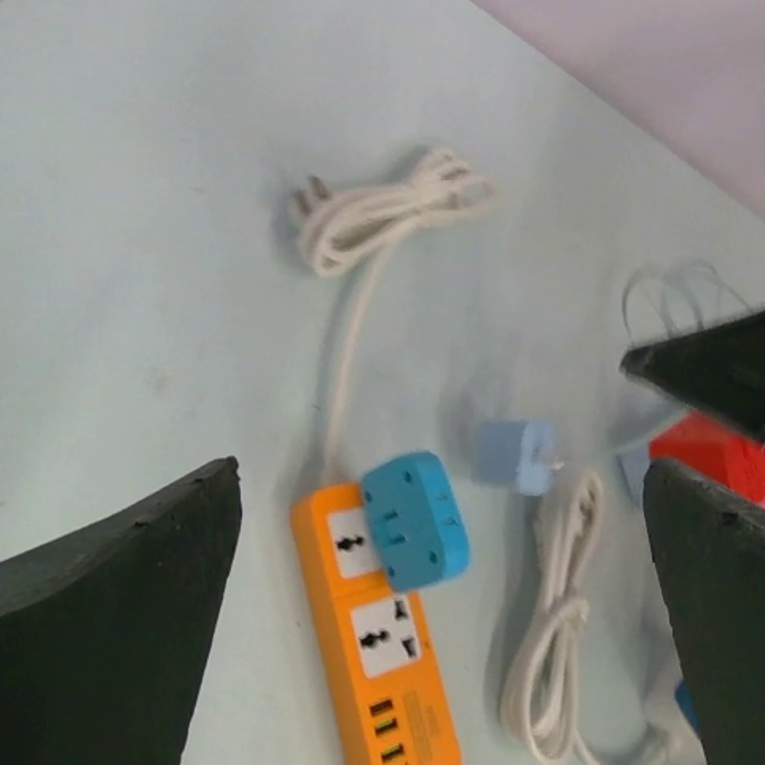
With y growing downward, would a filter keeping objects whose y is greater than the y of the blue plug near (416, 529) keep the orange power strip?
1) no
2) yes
2
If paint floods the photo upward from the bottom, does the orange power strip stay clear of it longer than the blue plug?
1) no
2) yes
1
